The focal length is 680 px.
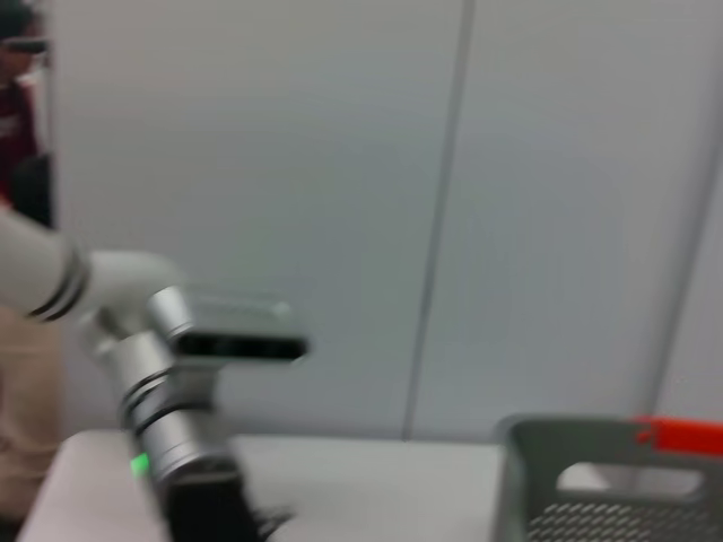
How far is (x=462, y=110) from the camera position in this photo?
2.235ft

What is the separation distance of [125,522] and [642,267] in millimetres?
586

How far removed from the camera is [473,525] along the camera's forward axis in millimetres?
678

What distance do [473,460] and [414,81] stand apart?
0.43 m

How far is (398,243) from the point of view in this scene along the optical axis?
719 mm

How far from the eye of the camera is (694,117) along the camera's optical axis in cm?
71.2

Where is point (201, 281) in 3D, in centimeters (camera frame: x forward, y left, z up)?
(70.8, 17.2, -0.7)

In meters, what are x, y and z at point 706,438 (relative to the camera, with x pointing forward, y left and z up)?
(0.506, -0.247, -0.120)

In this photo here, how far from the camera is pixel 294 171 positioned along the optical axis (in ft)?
2.23

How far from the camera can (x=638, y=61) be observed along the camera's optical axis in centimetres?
69.1

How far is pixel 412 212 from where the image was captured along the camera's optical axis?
70.9 centimetres

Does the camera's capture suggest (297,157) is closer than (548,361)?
Yes

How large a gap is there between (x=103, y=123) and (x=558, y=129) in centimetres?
44.4

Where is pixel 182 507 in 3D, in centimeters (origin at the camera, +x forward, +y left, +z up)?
(40.5, 10.9, -13.6)

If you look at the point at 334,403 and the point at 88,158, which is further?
the point at 334,403

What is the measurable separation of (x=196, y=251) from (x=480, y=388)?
355 mm

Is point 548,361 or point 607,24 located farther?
point 548,361

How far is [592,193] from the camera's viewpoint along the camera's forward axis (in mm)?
727

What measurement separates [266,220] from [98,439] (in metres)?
0.30

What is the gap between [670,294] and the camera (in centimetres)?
77.2

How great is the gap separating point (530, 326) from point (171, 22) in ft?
1.59
